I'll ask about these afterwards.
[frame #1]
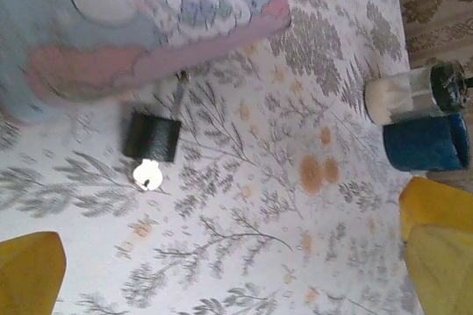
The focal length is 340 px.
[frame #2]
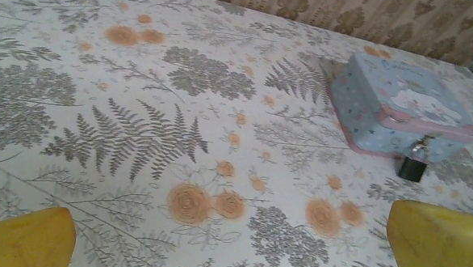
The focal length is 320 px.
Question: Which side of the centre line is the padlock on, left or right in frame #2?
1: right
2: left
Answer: 1

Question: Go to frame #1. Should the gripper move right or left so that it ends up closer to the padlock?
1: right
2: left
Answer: 2

